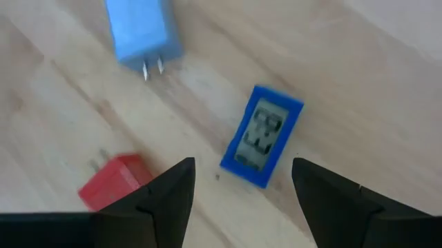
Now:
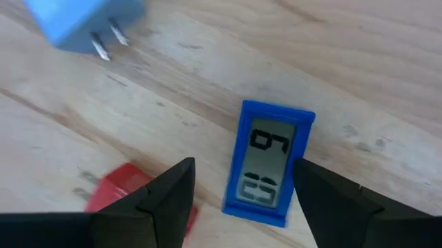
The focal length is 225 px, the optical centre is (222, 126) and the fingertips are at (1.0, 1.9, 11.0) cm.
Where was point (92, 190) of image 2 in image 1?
[102, 164]
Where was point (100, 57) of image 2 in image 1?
[143, 75]
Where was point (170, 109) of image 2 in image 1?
[178, 123]
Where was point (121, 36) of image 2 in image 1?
[161, 65]
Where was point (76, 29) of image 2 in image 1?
[137, 55]
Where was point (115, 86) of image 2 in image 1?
[145, 97]
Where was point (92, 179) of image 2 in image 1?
[105, 155]
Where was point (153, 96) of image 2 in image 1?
[168, 110]
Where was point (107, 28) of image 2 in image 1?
[155, 59]
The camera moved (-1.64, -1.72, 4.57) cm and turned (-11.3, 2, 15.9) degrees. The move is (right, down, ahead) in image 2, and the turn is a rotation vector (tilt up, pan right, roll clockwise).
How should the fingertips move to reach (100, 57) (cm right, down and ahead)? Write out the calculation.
Match in image 1: (143, 75)
Lens distortion: small
With the camera's turn undone = (143, 75) rotated by (11.3, -2, -15.9) degrees = (111, 52)
Disparity in x = 111 - 100 = 11 px
Pixels from centre = 111 - 222 = -111 px
Depth = (focal length · move right - pixels from centre · move ahead) / disparity = (225 · (-1.64) - (-111) · 4.57) / 11 = (-369 - (-507.27)) / 11 = 138.27 / 11 = 12.6 cm
Right of the camera = (x - centre x) · depth / focal length = (100 - 222) · 12.6 / 225 = -6.8 cm
Down from the camera = (y - centre y) · depth / focal length = (57 - 126) · 12.6 / 225 = -3.9 cm
Offset = (right, down, depth) - fingertips = (-6.8, -3.9, 12.6) - (1.0, 1.9, 11.0) = (-7.8, -5.8, 1.6) cm
Is that point where the fingertips would close? no
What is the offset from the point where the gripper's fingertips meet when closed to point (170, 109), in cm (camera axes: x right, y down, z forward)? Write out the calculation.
Match in image 1: (178, 123)
Lens distortion: small
With the camera's turn undone = (178, 123) rotated by (11.3, -2, -15.9) degrees = (164, 92)
Disparity in y = 92 - 109 = -17 px
Pixels from centre = 92 - 126 = -34 px
Depth = (focal length · move down - pixels from centre · move ahead) / disparity = (225 · (-1.72) - (-34) · 4.57) / (-17) = (-387 - (-155.38)) / (-17) = -231.62 / (-17) = 13.6 cm
Right of the camera = (x - centre x) · depth / focal length = (170 - 222) · 13.6 / 225 = -3.1 cm
Down from the camera = (y - centre y) · depth / focal length = (109 - 126) · 13.6 / 225 = -1.0 cm
Offset = (right, down, depth) - fingertips = (-3.1, -1.0, 13.6) - (1.0, 1.9, 11.0) = (-4.1, -2.9, 2.6) cm
Is that point where the fingertips would close? no
